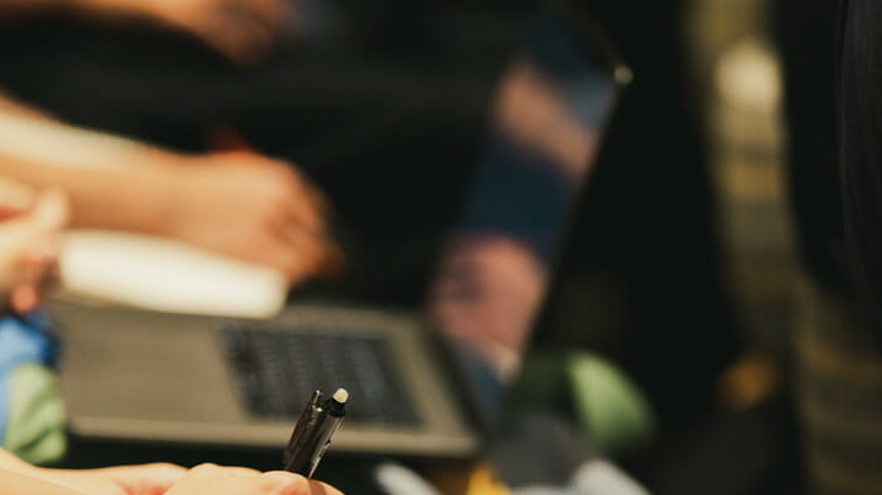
From where the picture was taken, the laptop keyboard is about 135cm away.
In this image, the depth of the pen @ column 313, row 432 is roughly 98cm.
The estimated distance from the pen @ column 313, row 432 to the laptop keyboard @ column 316, row 368 is 37cm.
The distance from the camera to the point at column 60, row 15 is 192cm.
The actual distance between the point at column 60, row 15 and the point at column 286, row 207 is close to 43cm.
The estimated depth of the point at column 670, row 15 from the camera is 201cm.
For the point at column 708, row 487 versus the point at column 286, row 207, closer to the camera is the point at column 286, row 207.
The distance separating the point at column 670, row 15 and the point at column 708, row 487 is roughly 45cm.
